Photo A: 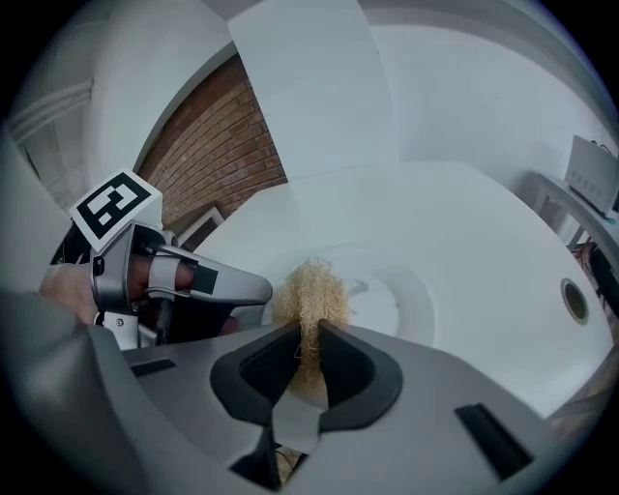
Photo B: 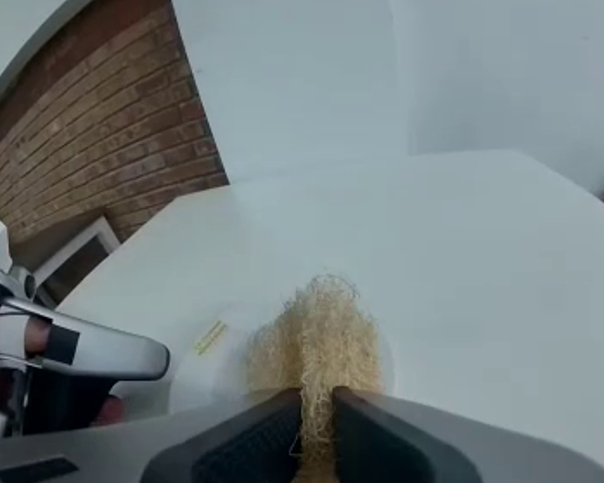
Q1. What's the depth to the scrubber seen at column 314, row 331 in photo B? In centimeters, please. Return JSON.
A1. {"estimate_cm": 11.1}

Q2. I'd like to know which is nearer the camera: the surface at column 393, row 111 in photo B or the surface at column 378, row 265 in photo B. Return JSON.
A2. {"estimate": "surface at column 378, row 265 in photo B"}

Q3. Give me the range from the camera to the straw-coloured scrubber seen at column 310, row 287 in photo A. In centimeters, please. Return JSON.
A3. {"estimate_cm": 11.3}

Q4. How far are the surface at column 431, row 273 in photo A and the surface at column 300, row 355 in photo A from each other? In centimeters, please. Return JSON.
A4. {"estimate_cm": 15.1}

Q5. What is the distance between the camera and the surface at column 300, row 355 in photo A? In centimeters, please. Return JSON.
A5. {"estimate_cm": 9.7}

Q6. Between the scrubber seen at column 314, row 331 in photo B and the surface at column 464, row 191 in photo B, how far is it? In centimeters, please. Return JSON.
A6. {"estimate_cm": 32.2}

